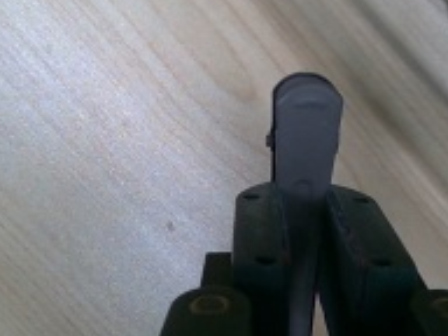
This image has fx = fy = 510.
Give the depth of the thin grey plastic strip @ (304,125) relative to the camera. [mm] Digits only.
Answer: 88
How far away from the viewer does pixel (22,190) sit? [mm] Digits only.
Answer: 142
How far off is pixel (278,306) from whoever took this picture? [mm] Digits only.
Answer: 74
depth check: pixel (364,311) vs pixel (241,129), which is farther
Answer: pixel (241,129)
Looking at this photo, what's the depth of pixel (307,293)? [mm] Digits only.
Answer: 98
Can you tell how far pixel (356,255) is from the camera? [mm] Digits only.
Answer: 75
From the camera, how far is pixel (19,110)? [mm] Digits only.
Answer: 140
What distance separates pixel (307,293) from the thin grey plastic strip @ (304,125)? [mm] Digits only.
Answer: 33
